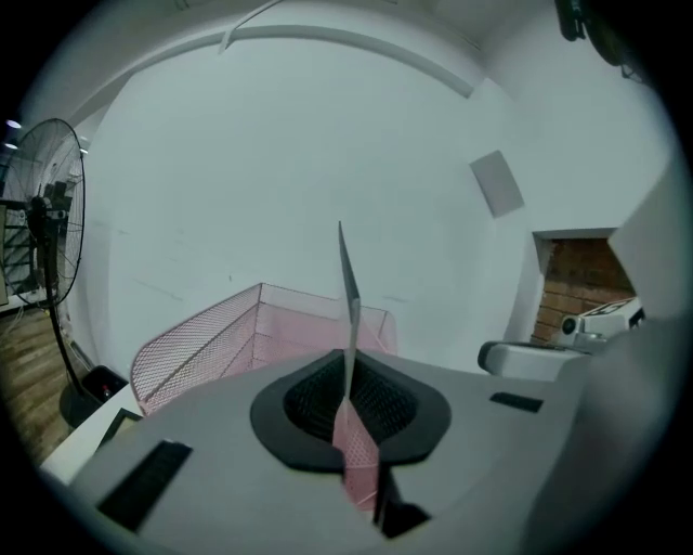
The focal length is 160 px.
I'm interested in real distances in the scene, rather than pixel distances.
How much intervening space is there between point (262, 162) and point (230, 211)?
0.165 metres

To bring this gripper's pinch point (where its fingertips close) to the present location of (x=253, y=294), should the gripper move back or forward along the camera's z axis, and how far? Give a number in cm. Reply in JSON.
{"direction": "forward", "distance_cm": 19.5}

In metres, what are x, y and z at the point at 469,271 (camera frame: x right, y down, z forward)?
(0.448, -0.011, 0.507)

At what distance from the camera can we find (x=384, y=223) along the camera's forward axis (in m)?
0.443

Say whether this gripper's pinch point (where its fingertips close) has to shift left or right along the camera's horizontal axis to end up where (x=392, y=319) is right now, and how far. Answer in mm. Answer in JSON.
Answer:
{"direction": "right", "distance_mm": 111}

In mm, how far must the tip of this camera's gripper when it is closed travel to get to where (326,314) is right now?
268

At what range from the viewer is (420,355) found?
0.503 metres

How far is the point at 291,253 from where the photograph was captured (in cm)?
41.1

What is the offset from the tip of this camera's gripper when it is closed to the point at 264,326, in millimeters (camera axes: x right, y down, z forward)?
(-197, 69, 241)

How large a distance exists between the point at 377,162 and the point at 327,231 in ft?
0.856

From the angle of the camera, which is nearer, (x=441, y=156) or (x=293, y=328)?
(x=293, y=328)

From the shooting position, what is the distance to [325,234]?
1.379 ft

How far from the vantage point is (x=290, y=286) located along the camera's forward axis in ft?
1.368

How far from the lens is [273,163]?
37.7cm

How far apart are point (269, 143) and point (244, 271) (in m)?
0.372

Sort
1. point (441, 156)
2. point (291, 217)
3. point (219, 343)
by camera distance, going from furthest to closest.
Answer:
point (441, 156) > point (291, 217) > point (219, 343)

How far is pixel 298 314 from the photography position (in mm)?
361

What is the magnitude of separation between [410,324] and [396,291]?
0.412 feet

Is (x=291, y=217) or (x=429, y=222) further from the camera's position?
(x=429, y=222)

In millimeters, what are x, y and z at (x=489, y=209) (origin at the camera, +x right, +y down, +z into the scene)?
(583, -262, 505)

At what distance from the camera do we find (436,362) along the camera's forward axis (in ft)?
1.699

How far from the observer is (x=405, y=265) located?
46.4 centimetres

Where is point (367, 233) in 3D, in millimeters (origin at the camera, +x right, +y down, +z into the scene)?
(61, -113, 438)

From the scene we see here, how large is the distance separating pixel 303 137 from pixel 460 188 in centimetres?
55.1

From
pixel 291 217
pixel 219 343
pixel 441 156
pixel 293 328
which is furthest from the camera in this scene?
pixel 441 156

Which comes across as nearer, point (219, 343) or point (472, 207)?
point (219, 343)

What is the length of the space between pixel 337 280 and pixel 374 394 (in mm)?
365
